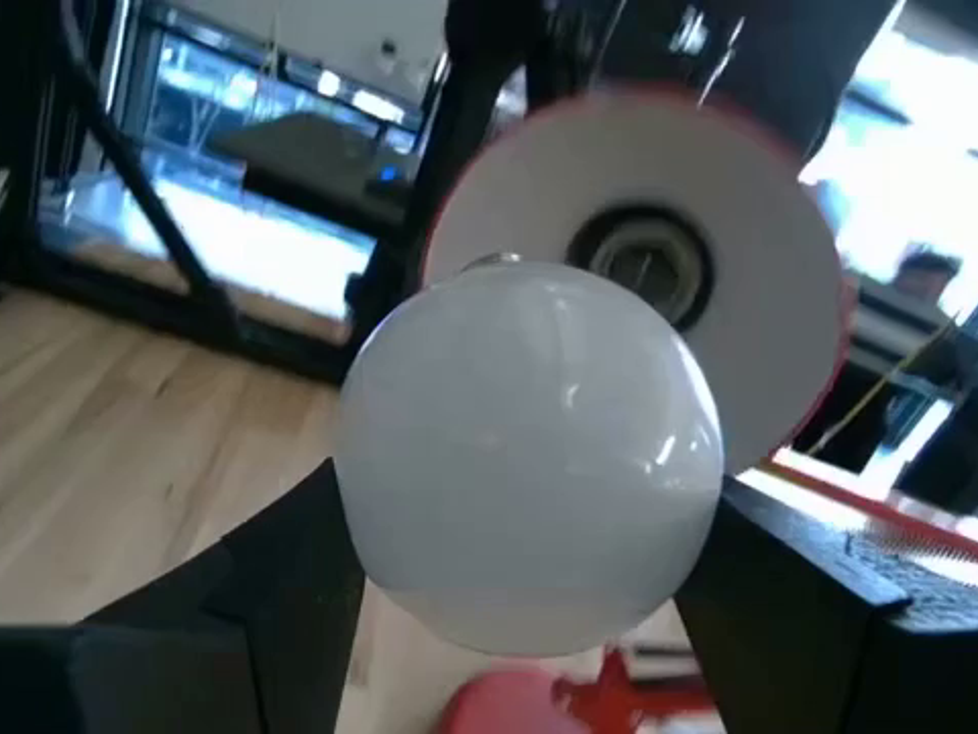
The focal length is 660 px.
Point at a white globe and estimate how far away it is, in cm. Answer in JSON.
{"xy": [530, 447], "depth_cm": 7.9}
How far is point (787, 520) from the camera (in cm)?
7.7
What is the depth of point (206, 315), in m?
0.657
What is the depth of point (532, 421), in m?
0.079
